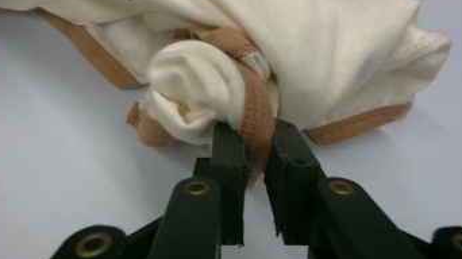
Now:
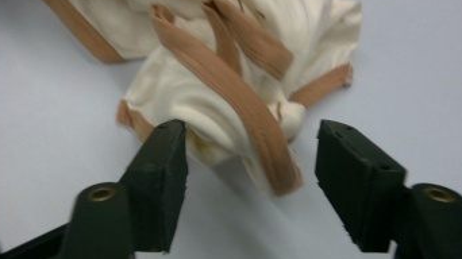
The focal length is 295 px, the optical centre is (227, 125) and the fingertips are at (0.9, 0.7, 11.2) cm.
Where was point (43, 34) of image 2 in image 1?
[59, 64]
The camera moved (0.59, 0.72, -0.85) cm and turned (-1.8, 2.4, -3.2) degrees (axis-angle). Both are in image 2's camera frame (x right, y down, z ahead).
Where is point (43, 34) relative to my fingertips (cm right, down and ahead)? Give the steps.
In image 1: (59, 64)
Lens distortion: small
Corrected for the turn = (59, 64) rotated by (1.8, -2.4, 3.2) degrees = (45, 43)
Disparity in y = 43 - 34 = 9 px, too small to triangulate
Depth by eye ≈ 17.3 cm
Right of the camera = (x - centre x) · depth / focal length = (43 - 227) · 17.3 / 295 = -10.8 cm
Down from the camera = (y - centre y) · depth / focal length = (34 - 125) · 17.3 / 295 = -5.3 cm
Offset = (right, down, depth) - fingertips = (-10.8, -5.3, 17.3) - (0.9, 0.7, 11.2) = (-11.7, -6.0, 6.1) cm
Between the fingers? no
